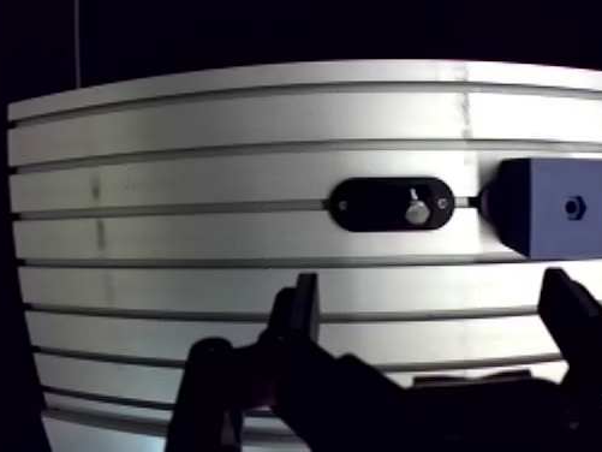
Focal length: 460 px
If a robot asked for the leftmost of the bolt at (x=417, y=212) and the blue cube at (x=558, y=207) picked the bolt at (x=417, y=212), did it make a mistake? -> no
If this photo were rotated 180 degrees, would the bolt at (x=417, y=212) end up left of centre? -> yes
